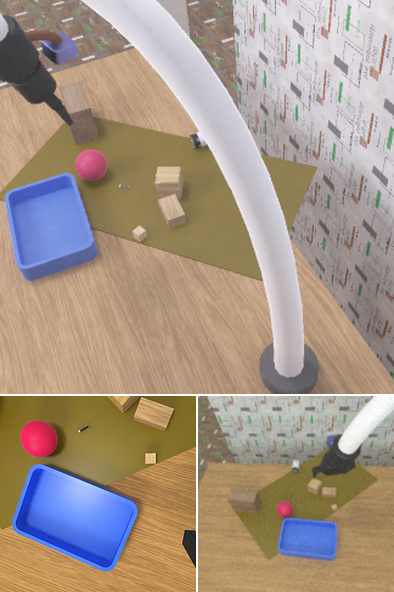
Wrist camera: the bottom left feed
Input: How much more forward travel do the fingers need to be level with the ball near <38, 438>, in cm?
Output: Approx. 28.2 cm.
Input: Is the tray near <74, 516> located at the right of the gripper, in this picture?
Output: No.
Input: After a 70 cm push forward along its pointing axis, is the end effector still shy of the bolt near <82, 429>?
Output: No.
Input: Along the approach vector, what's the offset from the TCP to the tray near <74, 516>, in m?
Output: Approx. 0.289 m.
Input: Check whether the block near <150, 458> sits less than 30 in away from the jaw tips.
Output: Yes.
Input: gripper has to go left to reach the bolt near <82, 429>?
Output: Yes.
